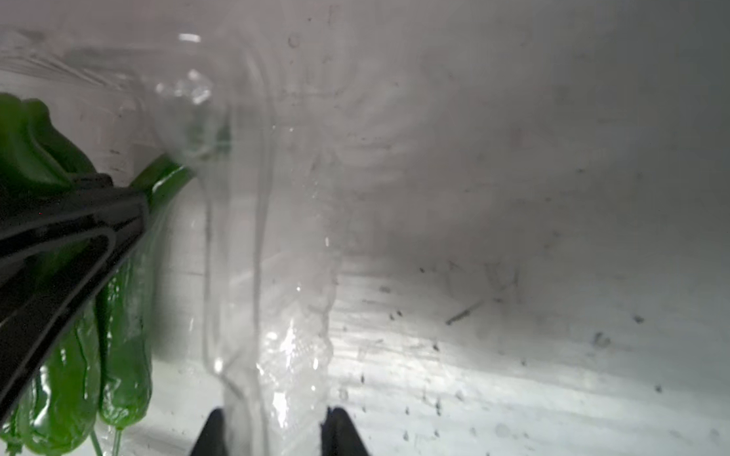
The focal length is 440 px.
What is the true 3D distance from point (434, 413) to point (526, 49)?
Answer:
9.7 centimeters.
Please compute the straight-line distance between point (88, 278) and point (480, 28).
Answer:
11.7 centimeters.
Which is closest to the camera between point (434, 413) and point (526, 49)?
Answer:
Point (526, 49).
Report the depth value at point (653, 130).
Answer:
11.3 centimeters.
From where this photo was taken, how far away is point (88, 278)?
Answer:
10.6 centimeters.
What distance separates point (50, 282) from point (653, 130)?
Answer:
15.0 centimeters.
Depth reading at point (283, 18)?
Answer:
12.3 centimeters.
